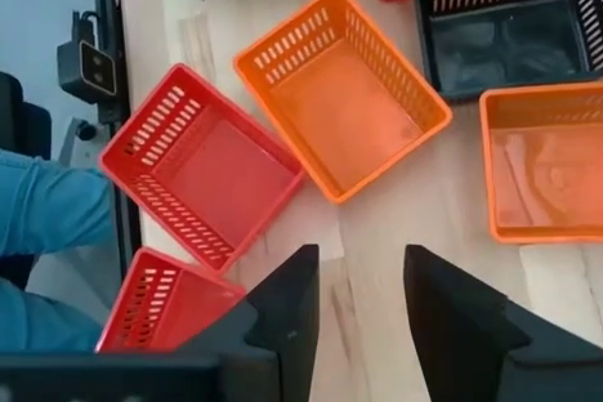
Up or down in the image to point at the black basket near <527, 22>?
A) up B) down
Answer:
A)
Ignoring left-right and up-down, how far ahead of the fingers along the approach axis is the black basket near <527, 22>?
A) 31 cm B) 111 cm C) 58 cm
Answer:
A)
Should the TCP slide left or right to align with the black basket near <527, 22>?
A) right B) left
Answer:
A)
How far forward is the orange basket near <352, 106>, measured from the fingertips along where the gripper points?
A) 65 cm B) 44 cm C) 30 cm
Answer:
C)
